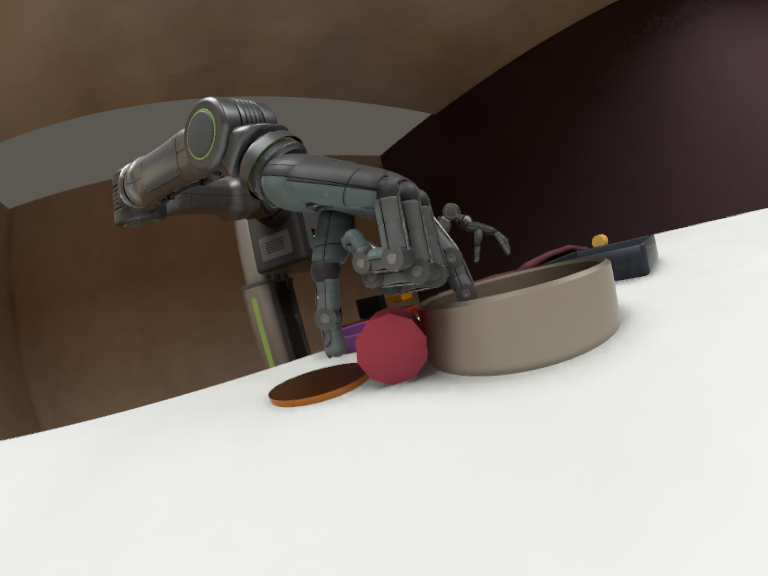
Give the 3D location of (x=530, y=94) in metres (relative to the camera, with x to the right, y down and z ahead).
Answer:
(1.801, -2.379, 3.077)

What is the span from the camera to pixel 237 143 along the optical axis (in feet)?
0.73

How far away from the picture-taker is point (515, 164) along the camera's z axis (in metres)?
3.57

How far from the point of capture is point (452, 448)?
0.12 meters

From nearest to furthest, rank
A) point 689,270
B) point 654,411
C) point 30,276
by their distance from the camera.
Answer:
point 654,411 → point 689,270 → point 30,276

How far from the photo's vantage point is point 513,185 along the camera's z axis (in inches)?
144.82

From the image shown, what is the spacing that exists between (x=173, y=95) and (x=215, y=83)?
46.0 centimetres

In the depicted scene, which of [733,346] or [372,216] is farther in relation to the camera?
[372,216]

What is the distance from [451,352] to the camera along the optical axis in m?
0.22

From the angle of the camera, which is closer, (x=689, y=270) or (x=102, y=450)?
(x=102, y=450)

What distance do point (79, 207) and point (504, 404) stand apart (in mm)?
5152

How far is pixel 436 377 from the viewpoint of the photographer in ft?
0.75

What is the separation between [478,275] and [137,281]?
4.80 m

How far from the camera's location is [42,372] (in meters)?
2.26

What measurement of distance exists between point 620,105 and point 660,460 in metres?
3.81

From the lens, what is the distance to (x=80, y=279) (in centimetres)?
277.4

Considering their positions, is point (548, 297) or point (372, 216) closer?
point (548, 297)

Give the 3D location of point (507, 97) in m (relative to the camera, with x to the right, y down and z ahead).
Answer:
(1.595, -2.460, 3.342)

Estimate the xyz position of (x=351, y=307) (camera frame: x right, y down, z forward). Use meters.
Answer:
(-0.515, 0.309, 4.973)

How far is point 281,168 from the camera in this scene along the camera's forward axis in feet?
0.69

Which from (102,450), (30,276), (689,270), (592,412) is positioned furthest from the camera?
(30,276)

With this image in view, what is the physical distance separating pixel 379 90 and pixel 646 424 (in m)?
4.20
